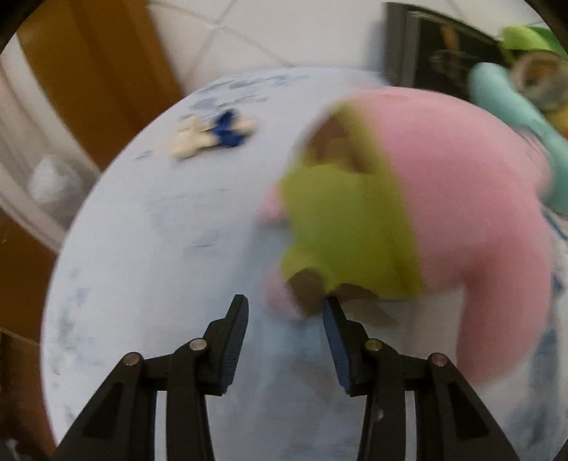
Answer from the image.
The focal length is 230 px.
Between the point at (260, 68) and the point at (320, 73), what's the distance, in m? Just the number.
0.156
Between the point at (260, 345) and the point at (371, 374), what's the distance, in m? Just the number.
0.100
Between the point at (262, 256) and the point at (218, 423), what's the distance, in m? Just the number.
0.141
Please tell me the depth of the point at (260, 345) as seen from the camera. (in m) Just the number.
0.148
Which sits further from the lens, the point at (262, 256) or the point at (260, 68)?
point at (260, 68)
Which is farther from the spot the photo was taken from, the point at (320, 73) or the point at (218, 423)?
point at (320, 73)
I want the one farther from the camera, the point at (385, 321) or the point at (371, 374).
point at (385, 321)
